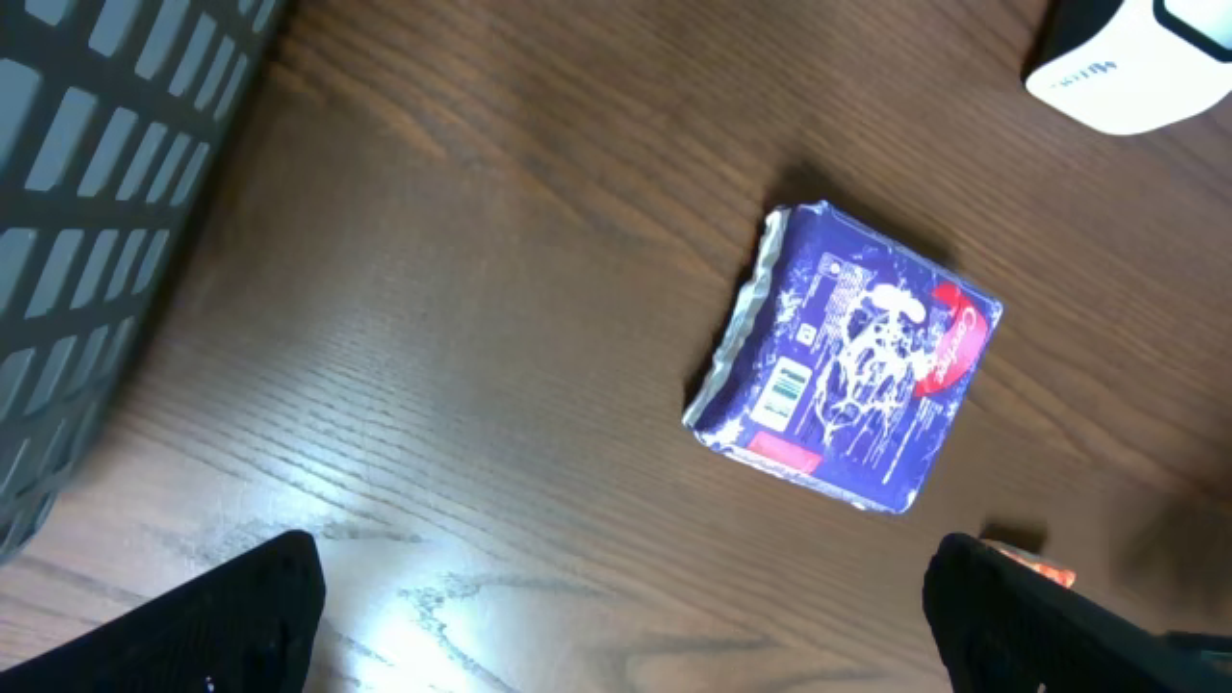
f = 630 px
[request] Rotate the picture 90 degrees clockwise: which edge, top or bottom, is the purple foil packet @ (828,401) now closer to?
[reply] bottom
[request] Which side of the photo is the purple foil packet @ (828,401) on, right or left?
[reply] right
